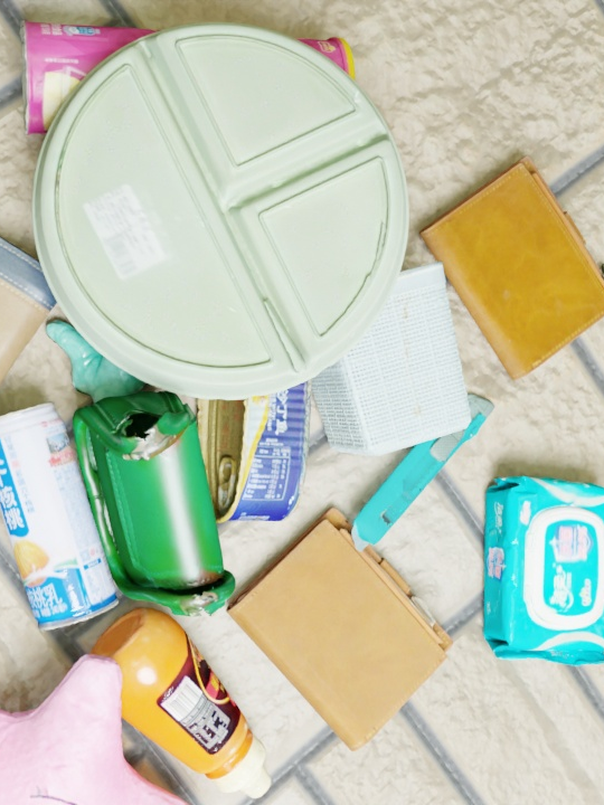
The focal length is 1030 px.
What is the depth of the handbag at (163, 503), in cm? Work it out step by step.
Edge pixels: (128, 394), (182, 615)
Real span parallel to the image plane ≈ 13.9 cm
Span in the image = √((182 - 128)² + (615 - 394)²) = 228 px
Depth = focal length × real span / span in the image = 1030 × 13.9 / 228 = 62.8 cm
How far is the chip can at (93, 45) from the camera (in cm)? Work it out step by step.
Edge pixels: (24, 76), (354, 76)
Real span parallel to the image plane ≈ 21.5 cm
Span in the image = 354 - 24 = 330 px
Depth = focal length × real span / span in the image = 1030 × 21.5 / 330 = 67.1 cm
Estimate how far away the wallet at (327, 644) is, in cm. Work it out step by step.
Edge pixels: (277, 559), (410, 698)
Real span parallel to the image plane ≈ 13.1 cm
Span in the image = √((410 - 277)² + (698 - 559)²) = 192 px
Depth = focal length × real span / span in the image = 1030 × 13.1 / 192 = 70.3 cm
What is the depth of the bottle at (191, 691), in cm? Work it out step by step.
Edge pixels: (124, 615), (256, 797)
Real span parallel to the image plane ≈ 14.5 cm
Span in the image = √((256 - 124)² + (797 - 615)²) = 225 px
Depth = focal length × real span / span in the image = 1030 × 14.5 / 225 = 66.4 cm
